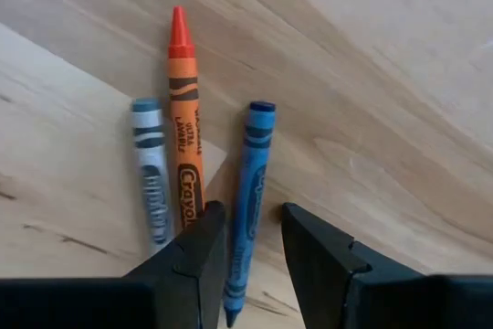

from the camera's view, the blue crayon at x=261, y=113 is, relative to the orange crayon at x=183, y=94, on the right.
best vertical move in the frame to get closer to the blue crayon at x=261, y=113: up
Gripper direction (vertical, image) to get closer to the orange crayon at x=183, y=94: up.
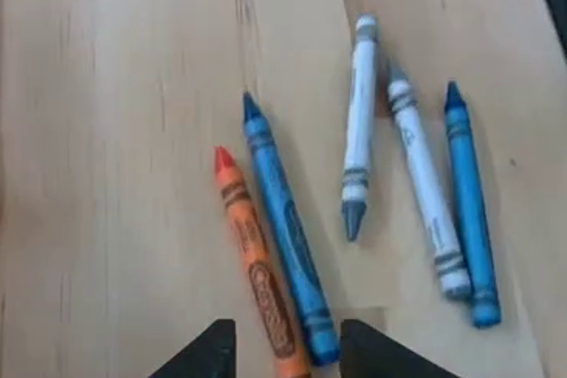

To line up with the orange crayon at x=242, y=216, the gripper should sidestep left.
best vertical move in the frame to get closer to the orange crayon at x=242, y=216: up
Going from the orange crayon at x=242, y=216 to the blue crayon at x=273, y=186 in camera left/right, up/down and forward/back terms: 1.0 cm to the right, 1.0 cm up and 0.4 cm forward.
